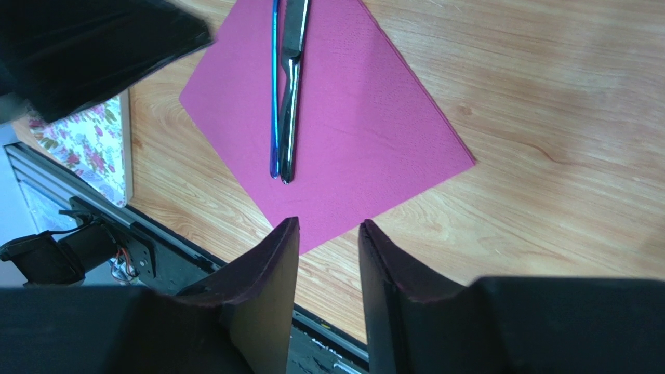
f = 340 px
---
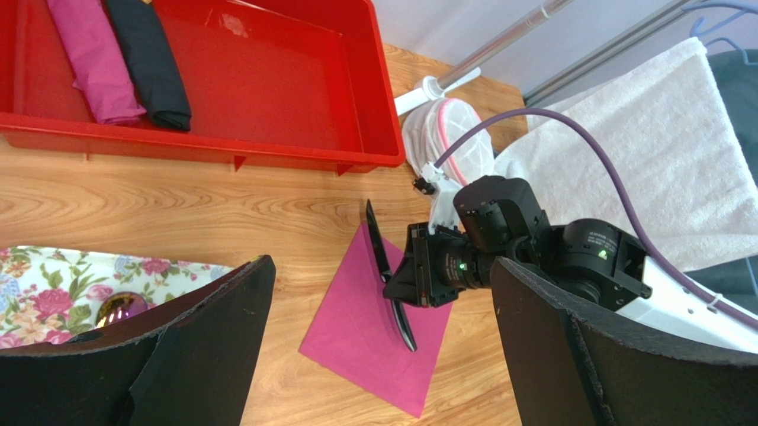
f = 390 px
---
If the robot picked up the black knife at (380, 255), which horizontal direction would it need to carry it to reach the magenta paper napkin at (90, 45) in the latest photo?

left

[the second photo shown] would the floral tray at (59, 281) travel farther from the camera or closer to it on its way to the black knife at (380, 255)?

farther

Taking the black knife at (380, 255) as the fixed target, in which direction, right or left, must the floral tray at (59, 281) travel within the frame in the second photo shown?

right

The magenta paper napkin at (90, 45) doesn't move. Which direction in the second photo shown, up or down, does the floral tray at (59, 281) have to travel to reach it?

up

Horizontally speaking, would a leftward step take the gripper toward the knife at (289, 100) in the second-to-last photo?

yes

